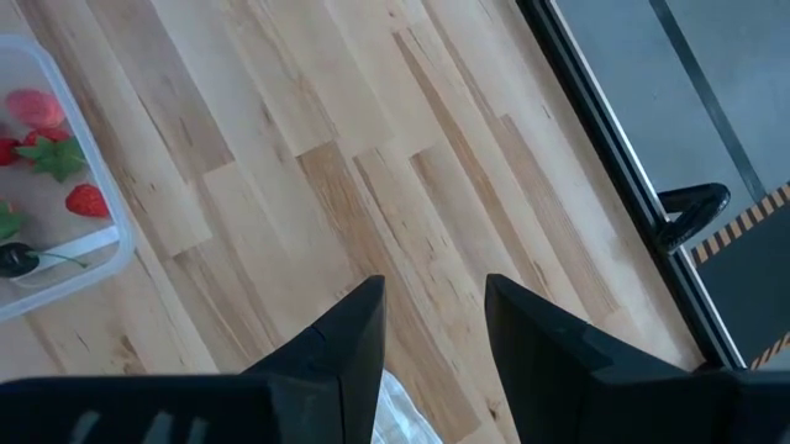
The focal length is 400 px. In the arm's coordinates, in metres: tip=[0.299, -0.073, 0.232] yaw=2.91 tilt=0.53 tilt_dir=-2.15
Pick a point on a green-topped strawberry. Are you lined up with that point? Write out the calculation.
Green-topped strawberry: pixel (51, 149)
Spot straight below the gripper: (359, 283)
Gap right in the image ≈ -0.221 m
Gap up in the image ≈ 0.093 m
Image right, in the arm's axes = (cos(yaw), sin(yaw)) = (cos(2.91), sin(2.91)) = (-0.973, 0.230)
Image up, in the arm's axes = (-sin(yaw), cos(yaw)) = (-0.230, -0.973)
Move = gap right × image right + gap up × image up = -0.221 × (-0.973, 0.230) + 0.093 × (-0.230, -0.973) = (0.194, -0.141) m
Goal = tip + move = (0.299, -0.073) + (0.194, -0.141) = (0.493, -0.214) m
Length of the move = √(0.194² + (-0.141)²) = 0.240 m
Lined up (within 0.02 m)? 0.240 ≥ 0.02, so no
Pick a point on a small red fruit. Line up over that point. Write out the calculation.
Small red fruit: pixel (87, 204)
Spot straight below the gripper: (359, 283)
Gap right in the image ≈ -0.204 m
Gap up in the image ≈ 0.058 m
Image right, in the arm's axes = (cos(yaw), sin(yaw)) = (cos(2.91), sin(2.91)) = (-0.973, 0.230)
Image up, in the arm's axes = (-sin(yaw), cos(yaw)) = (-0.230, -0.973)
Move = gap right × image right + gap up × image up = -0.204 × (-0.973, 0.230) + 0.058 × (-0.230, -0.973) = (0.185, -0.103) m
Goal = tip + move = (0.299, -0.073) + (0.185, -0.103) = (0.484, -0.176) m
Length of the move = √(0.185² + (-0.103)²) = 0.212 m
Lined up before the move (within 0.02 m)? 0.212 ≥ 0.02, so no
